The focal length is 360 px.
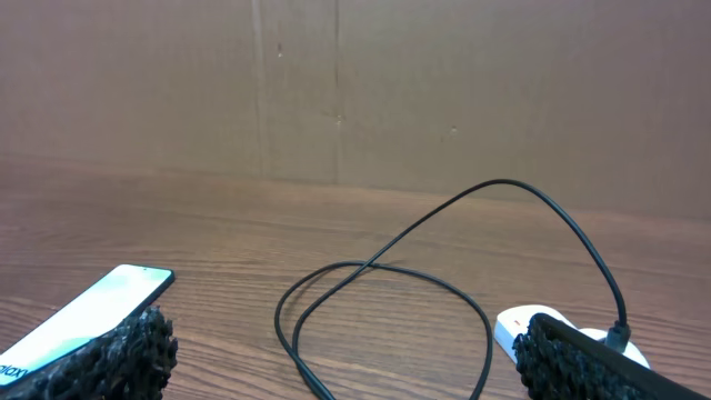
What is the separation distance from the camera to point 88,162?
0.768m

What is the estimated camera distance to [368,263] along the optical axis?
42.7cm

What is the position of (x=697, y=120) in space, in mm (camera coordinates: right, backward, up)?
(479, -497, 109)

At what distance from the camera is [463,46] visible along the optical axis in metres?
0.528

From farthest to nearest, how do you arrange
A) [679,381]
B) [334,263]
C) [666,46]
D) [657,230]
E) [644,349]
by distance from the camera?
1. [657,230]
2. [666,46]
3. [334,263]
4. [644,349]
5. [679,381]

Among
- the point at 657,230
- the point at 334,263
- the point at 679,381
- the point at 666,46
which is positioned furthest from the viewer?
the point at 657,230

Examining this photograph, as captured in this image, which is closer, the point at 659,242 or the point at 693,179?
the point at 659,242

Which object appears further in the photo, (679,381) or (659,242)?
(659,242)

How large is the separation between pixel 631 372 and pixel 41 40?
3.148ft

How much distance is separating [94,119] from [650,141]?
0.987 meters

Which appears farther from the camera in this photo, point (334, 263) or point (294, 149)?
point (294, 149)

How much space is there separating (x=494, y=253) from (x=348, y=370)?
25.4cm

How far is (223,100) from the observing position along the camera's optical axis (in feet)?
2.129

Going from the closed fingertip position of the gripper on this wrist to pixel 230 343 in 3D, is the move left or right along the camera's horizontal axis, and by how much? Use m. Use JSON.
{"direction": "left", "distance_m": 0.110}

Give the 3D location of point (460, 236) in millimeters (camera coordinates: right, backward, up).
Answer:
(150, -498, -52)

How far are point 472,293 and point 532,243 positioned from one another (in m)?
0.147

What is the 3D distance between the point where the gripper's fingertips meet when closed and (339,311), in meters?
0.281

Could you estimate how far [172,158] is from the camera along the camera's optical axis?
2.372 feet

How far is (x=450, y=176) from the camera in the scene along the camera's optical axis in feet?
1.994

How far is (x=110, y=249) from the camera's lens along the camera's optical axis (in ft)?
1.523

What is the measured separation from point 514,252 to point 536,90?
9.74 inches

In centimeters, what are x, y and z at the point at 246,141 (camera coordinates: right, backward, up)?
(-19.7, -67.1, 10.6)

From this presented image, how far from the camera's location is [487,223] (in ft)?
1.731

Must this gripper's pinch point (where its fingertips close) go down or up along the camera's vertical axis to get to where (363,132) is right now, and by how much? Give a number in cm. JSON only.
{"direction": "up", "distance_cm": 14.7}

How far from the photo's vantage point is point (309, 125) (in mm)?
630

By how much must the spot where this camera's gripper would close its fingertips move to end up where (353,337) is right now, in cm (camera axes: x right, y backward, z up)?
(0.2, -23.9, -9.4)

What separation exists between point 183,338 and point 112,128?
0.586 meters
